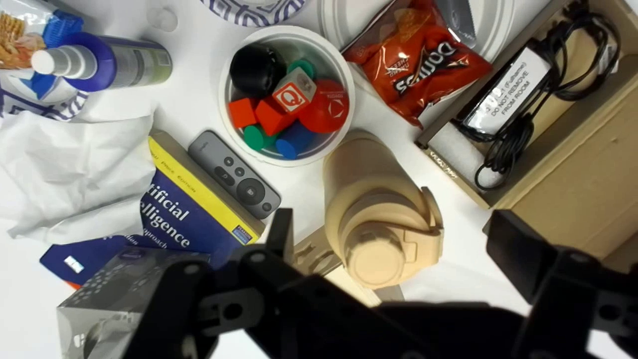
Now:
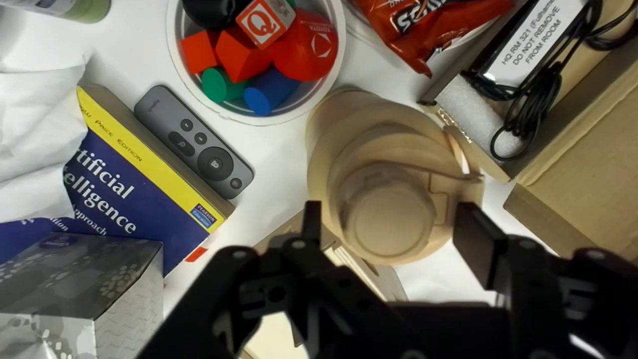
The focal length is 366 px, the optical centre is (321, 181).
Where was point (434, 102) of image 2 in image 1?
[427, 146]
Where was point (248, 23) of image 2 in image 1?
[281, 97]
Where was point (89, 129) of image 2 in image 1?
[157, 168]
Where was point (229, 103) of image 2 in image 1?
[264, 149]
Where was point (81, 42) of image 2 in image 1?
[148, 98]
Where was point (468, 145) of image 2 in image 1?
[435, 204]
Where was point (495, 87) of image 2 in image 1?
[476, 133]
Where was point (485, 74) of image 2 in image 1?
[468, 123]
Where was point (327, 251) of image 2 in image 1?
[339, 267]
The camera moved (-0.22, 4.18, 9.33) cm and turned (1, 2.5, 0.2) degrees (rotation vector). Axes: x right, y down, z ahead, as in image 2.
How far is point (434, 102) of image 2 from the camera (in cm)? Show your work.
In image 1: (427, 146)
Lens distortion: small
Without the rotation = (427, 146) rotated by (-1, -2.5, -0.2) degrees = (410, 152)
Parallax in y = 152 − 102 = 50 px
Pixels from centre = 152 − 181 = -29 px
Depth = (focal length × move down − pixels from centre × move ahead) ÷ parallax = (366 × 4.18 − (-29) × 9.33) ÷ 50 = (1529.88 − (-270.57)) ÷ 50 = 1800.45 ÷ 50 = 36.0 cm
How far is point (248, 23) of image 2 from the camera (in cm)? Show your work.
In image 1: (281, 97)
Lens distortion: small
Without the rotation = (281, 97) rotated by (-1, -2.5, -0.2) degrees = (265, 103)
Parallax in y = 103 − 23 = 80 px
Pixels from centre = 103 − 181 = -78 px
Depth = (focal length × move down − pixels from centre × move ahead) ÷ parallax = (366 × 4.18 − (-78) × 9.33) ÷ 80 = (1529.88 − (-727.74)) ÷ 80 = 2257.62 ÷ 80 = 28.2 cm
